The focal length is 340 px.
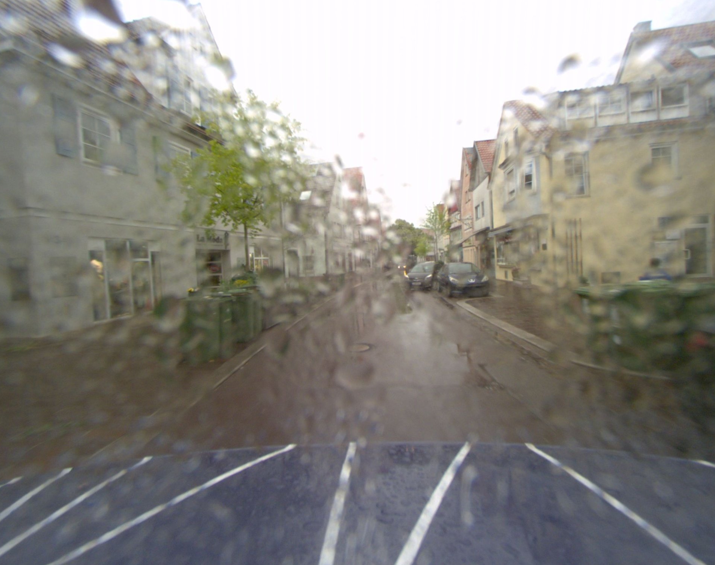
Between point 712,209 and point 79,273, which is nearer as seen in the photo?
point 79,273

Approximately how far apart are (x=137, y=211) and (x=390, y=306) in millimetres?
8856

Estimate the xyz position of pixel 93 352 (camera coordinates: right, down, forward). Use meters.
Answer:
(-5.55, 1.45, 7.18)

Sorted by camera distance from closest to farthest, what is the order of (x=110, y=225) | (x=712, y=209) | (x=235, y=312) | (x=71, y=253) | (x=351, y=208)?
(x=235, y=312) < (x=71, y=253) < (x=110, y=225) < (x=712, y=209) < (x=351, y=208)

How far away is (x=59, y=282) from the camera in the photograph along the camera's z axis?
759 centimetres

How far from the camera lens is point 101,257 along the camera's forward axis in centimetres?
862

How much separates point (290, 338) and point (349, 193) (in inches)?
1498

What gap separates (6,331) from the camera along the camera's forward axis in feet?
24.0

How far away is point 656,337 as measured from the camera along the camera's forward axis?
4.34 m

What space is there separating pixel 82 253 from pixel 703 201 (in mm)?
21267

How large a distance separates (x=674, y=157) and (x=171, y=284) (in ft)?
64.4

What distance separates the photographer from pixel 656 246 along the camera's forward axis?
45.9 feet

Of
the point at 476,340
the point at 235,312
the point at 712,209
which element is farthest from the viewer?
the point at 712,209

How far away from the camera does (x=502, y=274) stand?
2281 centimetres

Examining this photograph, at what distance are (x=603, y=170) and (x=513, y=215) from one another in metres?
3.99

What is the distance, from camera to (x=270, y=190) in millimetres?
8242

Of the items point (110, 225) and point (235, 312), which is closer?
point (235, 312)

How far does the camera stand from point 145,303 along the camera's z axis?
10.4 meters

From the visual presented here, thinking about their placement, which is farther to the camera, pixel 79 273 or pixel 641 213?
pixel 641 213

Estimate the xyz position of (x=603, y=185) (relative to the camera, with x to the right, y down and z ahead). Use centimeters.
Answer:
(1023, -403, 1422)

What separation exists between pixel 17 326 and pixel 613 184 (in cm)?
1977

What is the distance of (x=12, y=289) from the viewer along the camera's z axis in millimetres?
7164

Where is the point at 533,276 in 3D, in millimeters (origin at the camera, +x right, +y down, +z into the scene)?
(8699, -310, 17068)
